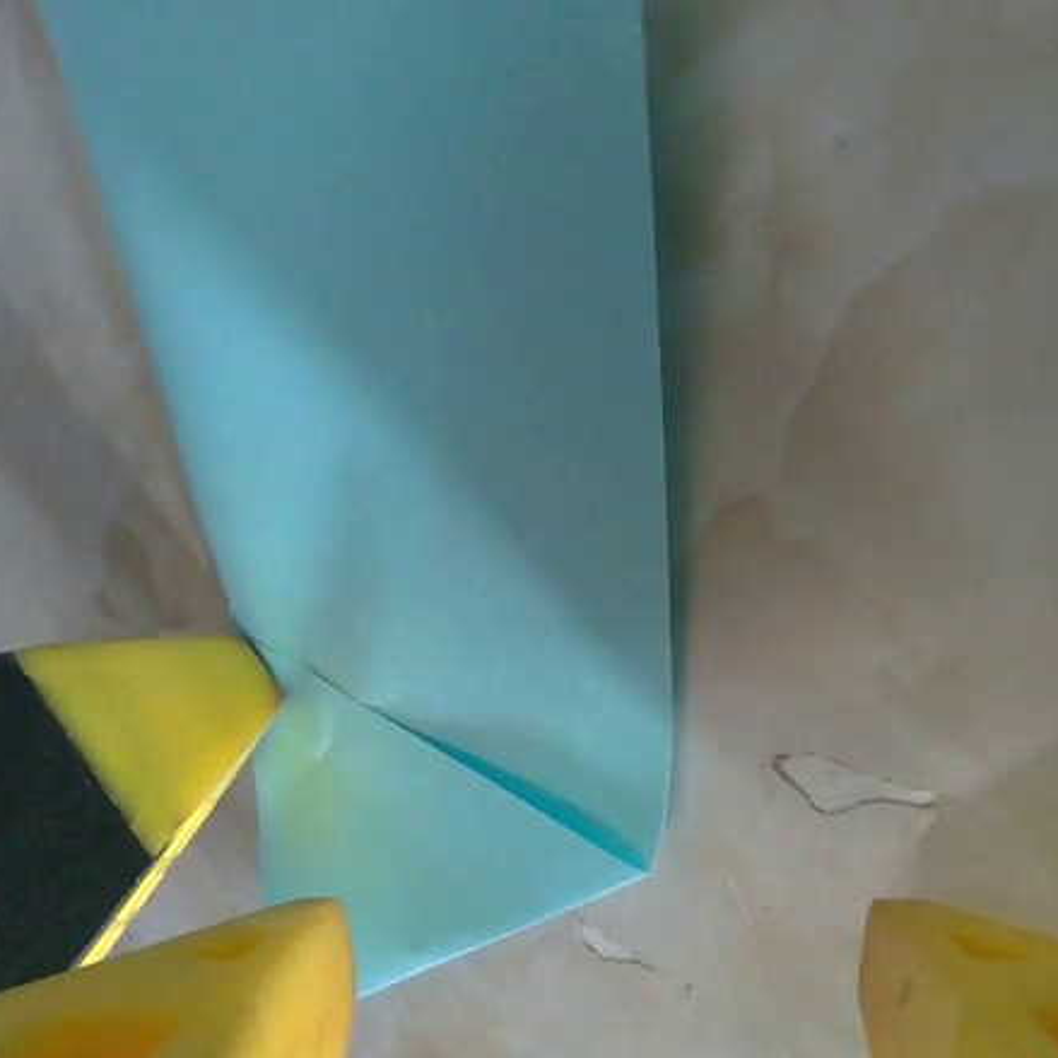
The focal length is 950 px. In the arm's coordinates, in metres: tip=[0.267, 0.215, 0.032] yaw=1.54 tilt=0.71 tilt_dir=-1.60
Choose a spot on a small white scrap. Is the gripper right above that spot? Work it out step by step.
Small white scrap: pixel (835, 789)
Where the gripper would land: (734, 832)
Error right in the picture ≈ 0.012 m
Error up in the picture ≈ 0.011 m
Picture right, in the arm's axes = (cos(yaw), sin(yaw)) = (cos(1.54), sin(1.54)) = (0.031, 1.000)
Picture up, in the arm's axes = (-sin(yaw), cos(yaw)) = (-1.000, 0.031)
Move = error right · picture right + error up · picture up = 0.012 · (0.031, 1.000) + 0.011 · (-1.000, 0.031) = (-0.011, 0.012) m
Target = tip + move = (0.267, 0.215) + (-0.011, 0.012) = (0.256, 0.227) m
Distance to move = √((-0.011)² + 0.012²) = 0.016 m
Lined up (within 0.02 m)? 0.016 < 0.02, so yes
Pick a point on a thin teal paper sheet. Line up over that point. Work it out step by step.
Thin teal paper sheet: pixel (379, 206)
Where the gripper would land: (734, 832)
Error right in the picture ≈ -0.051 m
Error up in the picture ≈ 0.064 m
Picture right, in the arm's axes = (cos(yaw), sin(yaw)) = (cos(1.54), sin(1.54)) = (0.031, 1.000)
Picture up, in the arm's axes = (-sin(yaw), cos(yaw)) = (-1.000, 0.031)
Move = error right · picture right + error up · picture up = -0.051 · (0.031, 1.000) + 0.064 · (-1.000, 0.031) = (-0.066, -0.049) m
Target = tip + move = (0.267, 0.215) + (-0.066, -0.049) = (0.201, 0.166) m
Distance to move = √((-0.066)² + (-0.049)²) = 0.082 m
Lined up already (within 0.02 m)? 0.082 ≥ 0.02, so no
